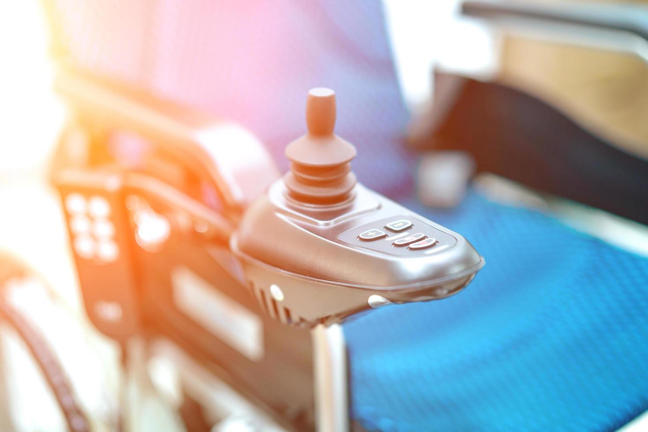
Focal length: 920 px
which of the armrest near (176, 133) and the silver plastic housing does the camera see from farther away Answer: The armrest, it's more distant.
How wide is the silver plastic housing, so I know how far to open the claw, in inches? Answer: My estimate is 3.1 in.
